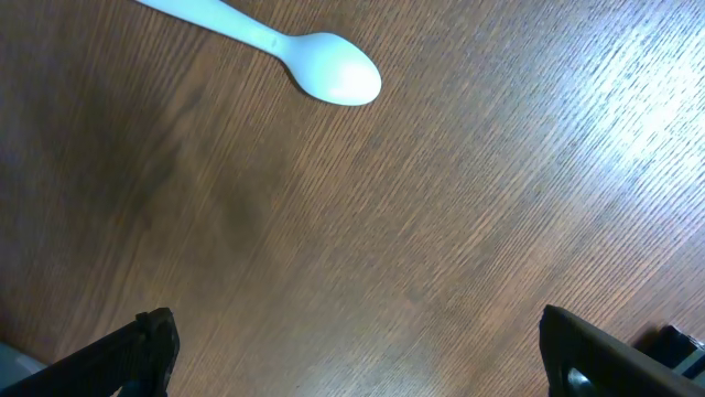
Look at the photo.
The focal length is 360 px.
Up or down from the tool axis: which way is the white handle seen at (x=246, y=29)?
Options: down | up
up

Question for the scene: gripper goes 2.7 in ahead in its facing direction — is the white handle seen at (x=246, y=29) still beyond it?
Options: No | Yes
Yes

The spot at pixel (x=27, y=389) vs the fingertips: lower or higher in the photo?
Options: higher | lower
lower

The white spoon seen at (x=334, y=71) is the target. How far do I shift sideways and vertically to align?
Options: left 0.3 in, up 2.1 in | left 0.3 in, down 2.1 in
left 0.3 in, up 2.1 in

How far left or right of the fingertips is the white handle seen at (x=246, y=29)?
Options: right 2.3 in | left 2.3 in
left 2.3 in

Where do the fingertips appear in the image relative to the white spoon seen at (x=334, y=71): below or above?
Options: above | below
below

